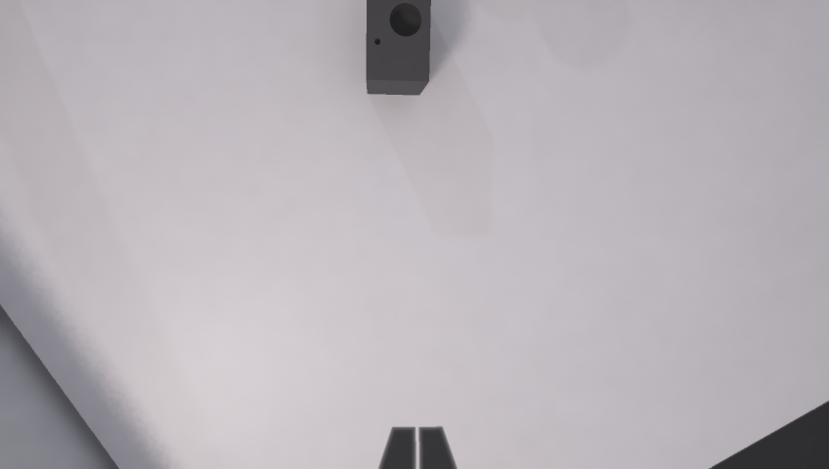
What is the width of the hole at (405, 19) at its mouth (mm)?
21
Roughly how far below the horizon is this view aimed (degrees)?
81
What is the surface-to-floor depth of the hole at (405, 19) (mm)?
16
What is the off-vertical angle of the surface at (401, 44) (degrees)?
90
